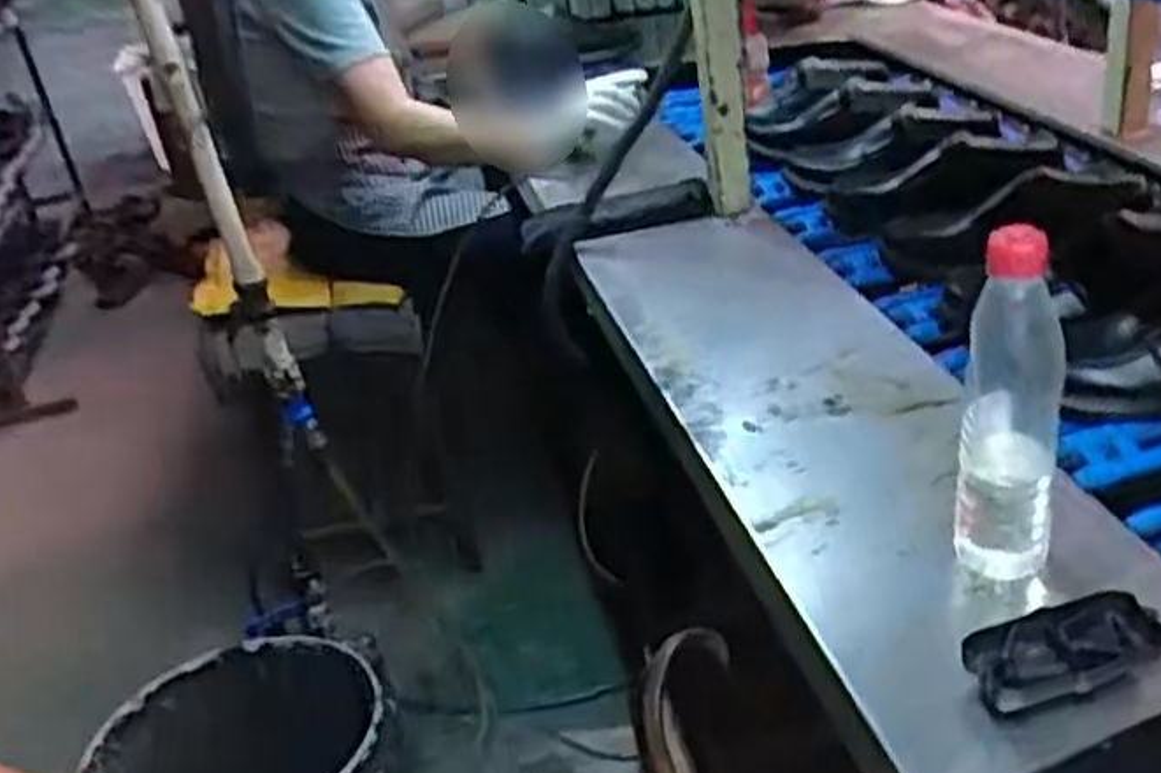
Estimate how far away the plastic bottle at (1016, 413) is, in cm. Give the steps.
Endpoints: (1026, 223), (992, 595)
Real size ~ 22.4 cm
Apparent size = sqrt((1026 - 992)**2 + (595 - 223)**2) = 374 px
Focal length ~ 1140 px
Distance = focal length * real size / apparent size = 1140 * 22.4 / 374 = 68.3 cm
